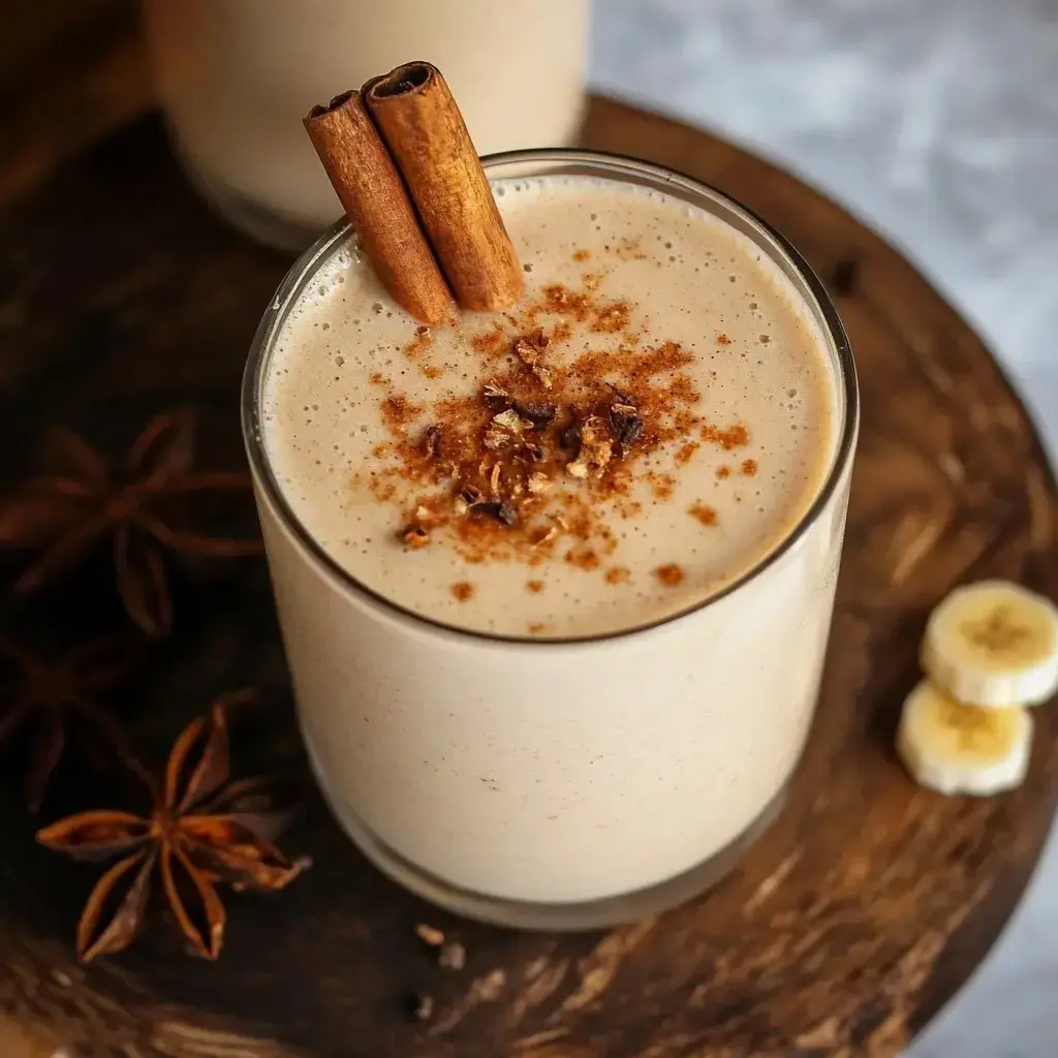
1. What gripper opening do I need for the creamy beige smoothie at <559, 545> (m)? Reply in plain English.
The real width of the creamy beige smoothie at <559, 545> is roughly 0.08 m.
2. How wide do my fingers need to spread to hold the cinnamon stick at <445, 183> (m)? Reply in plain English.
The real-world width of the cinnamon stick at <445, 183> is close to 0.01 m.
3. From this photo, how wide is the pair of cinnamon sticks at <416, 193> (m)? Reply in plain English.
The pair of cinnamon sticks at <416, 193> measures 0.02 m across.
